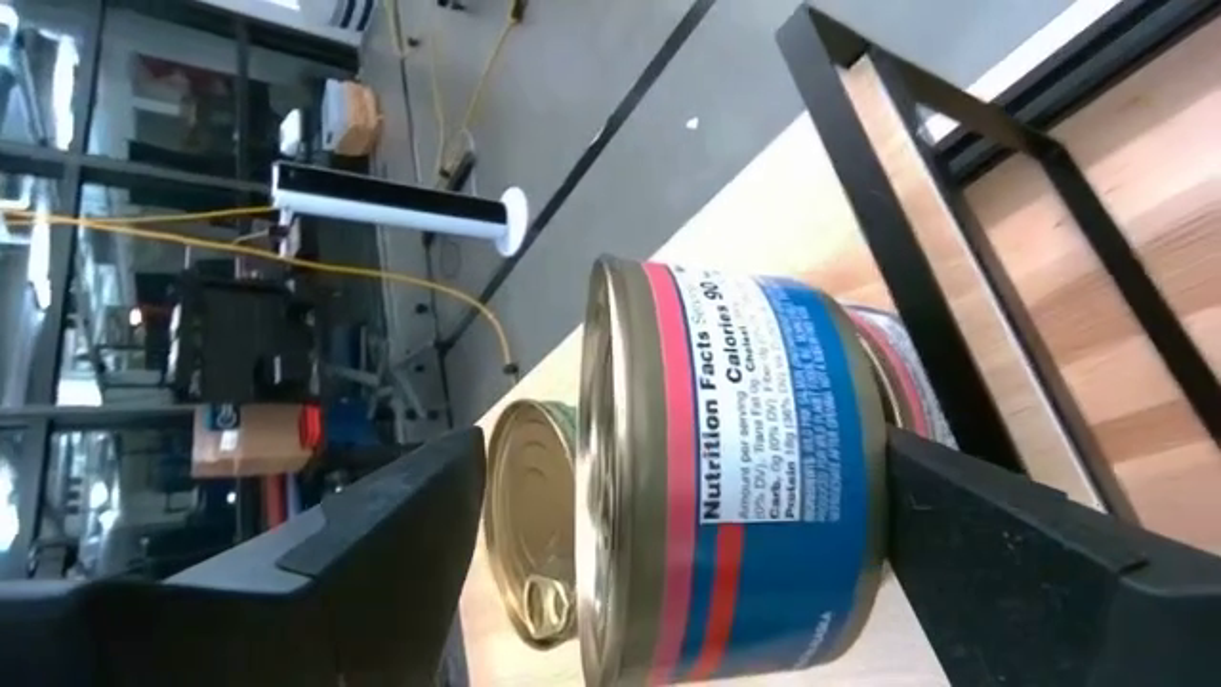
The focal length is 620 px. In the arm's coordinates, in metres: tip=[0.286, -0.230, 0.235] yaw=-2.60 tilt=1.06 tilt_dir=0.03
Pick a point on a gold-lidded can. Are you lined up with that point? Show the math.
Gold-lidded can: at (527, 497)
Where the gripper would land if lowered vertically: (1170, 420)
Error right in the image ~ -0.124 m
Error up in the image ~ -0.028 m
Image right, in the arm's axes = (cos(yaw), sin(yaw)) = (cos(-2.60), sin(-2.60)) = (-0.857, -0.516)
Image up, in the arm's axes = (-sin(yaw), cos(yaw)) = (0.516, -0.857)
Move = error right * image right + error up * image up = -0.124 * (-0.857, -0.516) + (-0.028) * (0.516, -0.857) = (0.092, 0.088) m
New position = tip + move = (0.286, -0.230) + (0.092, 0.088) = (0.378, -0.142) m
Length of the move = sqrt(0.092**2 + 0.088**2) = 0.127 m
Lined up (within 0.02 m)? 0.127 >= 0.02, so no
